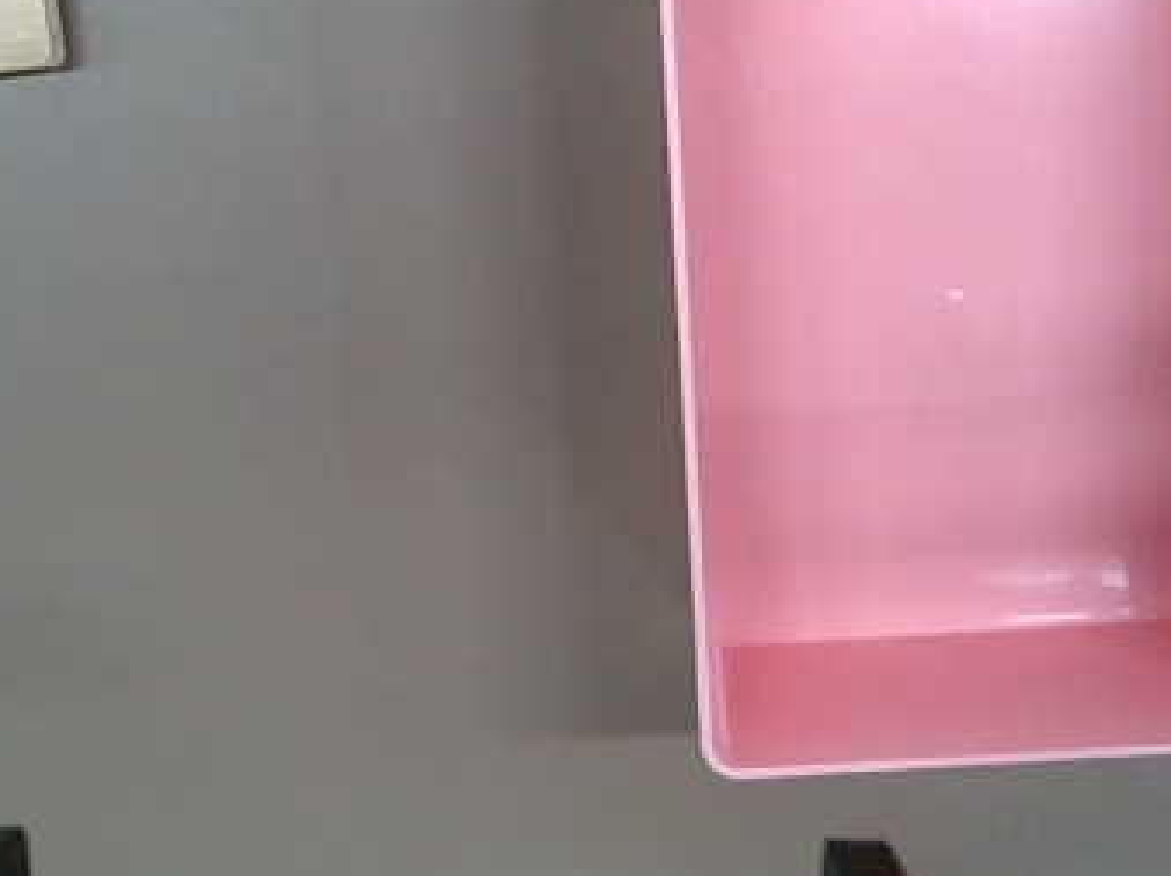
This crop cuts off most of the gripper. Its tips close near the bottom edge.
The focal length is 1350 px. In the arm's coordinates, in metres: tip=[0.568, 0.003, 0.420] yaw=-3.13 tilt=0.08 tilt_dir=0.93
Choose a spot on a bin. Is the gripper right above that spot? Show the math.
Bin: at (1026, 738)
Spot straight below the gripper: (541, 333)
Gap right in the picture ≈ 0.184 m
Gap up in the picture ≈ -0.141 m
Picture right, in the arm's axes = (cos(yaw), sin(yaw)) = (cos(-3.13), sin(-3.13)) = (-1.000, -0.012)
Picture up, in the arm's axes = (-sin(yaw), cos(yaw)) = (0.012, -1.000)
Move = gap right × picture right + gap up × picture up = 0.184 × (-1.000, -0.012) + (-0.141) × (0.012, -1.000) = (-0.186, 0.139) m
Goal = tip + move = (0.568, 0.003) + (-0.186, 0.139) = (0.382, 0.142) m
Distance to move = √((-0.186)² + 0.139²) = 0.232 m
Lined up (within 0.02 m)? 0.232 ≥ 0.02, so no
